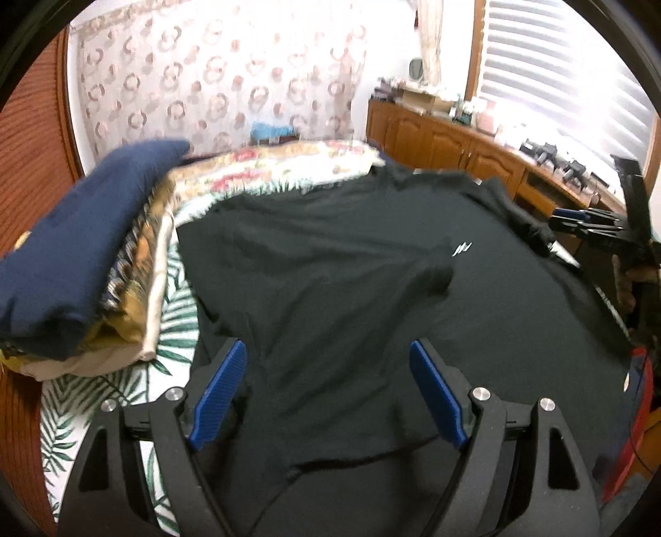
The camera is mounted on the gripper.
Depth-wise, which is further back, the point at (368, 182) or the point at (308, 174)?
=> point at (308, 174)
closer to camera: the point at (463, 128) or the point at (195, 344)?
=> point at (195, 344)
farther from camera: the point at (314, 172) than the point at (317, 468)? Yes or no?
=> yes
